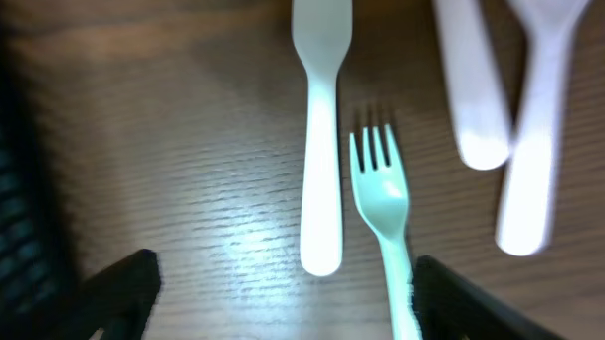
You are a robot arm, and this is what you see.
find the forward offset of the fork located at column 322, row 0 from the fingertips along the gripper's pointing direction
Give it in cm. About 8.5 cm, forward only.
find the forward offset of the smooth white handle located at column 320, row 222 from the fingertips along the gripper's pointing direction
Give it in cm. About 6.7 cm, forward only.
find the forward offset of the white utensil located at column 480, row 114 from the fingertips along the gripper's pointing direction
Give it in cm. About 6.9 cm, forward only.
How much lateral travel brings the tool tip in line with the fork located at column 322, row 0? Give it in cm. My estimate is 1.7 cm right.
What is the two-direction offset between the gripper axis and the white utensil located at column 480, row 114? Give it in cm. Adjust 8.9 cm right and 2.9 cm up.
